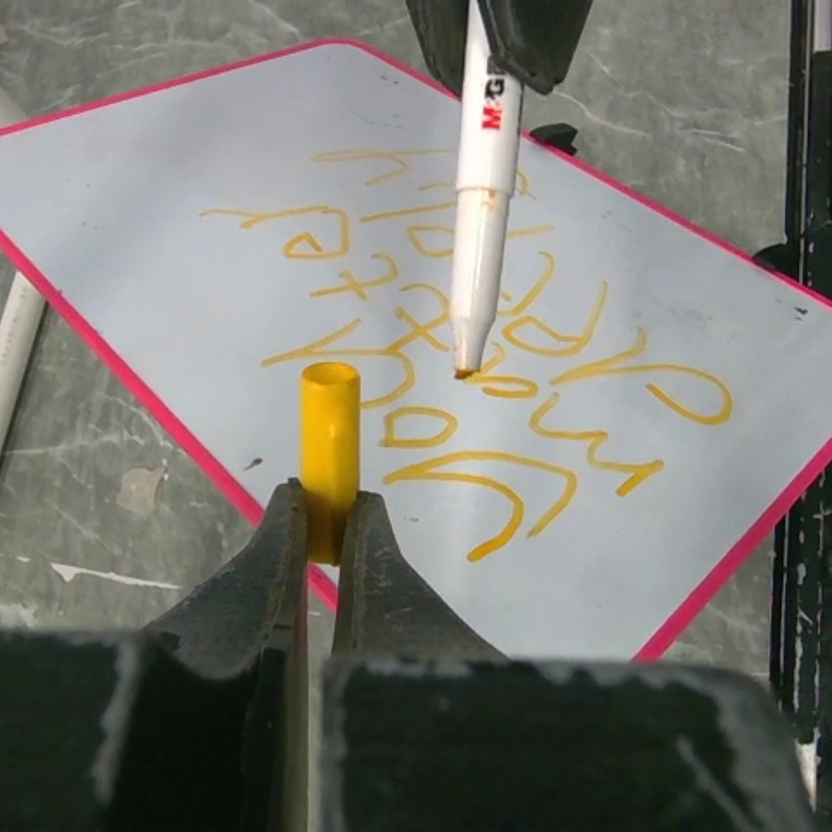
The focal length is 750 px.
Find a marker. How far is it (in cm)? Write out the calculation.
Position in the image: (493, 91)
Opposite edges: (474, 371), (494, 64)
Span in the image = sqrt((494 - 474)**2 + (371 - 64)**2) = 308 px
True span ~ 4.9 cm
Distance = focal length * true span / span in the image = 750 * 4.9 / 308 = 11.9 cm
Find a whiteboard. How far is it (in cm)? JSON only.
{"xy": [217, 208], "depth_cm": 38.0}
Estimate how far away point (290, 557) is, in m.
0.106
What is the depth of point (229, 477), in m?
0.271
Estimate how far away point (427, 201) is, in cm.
40.2
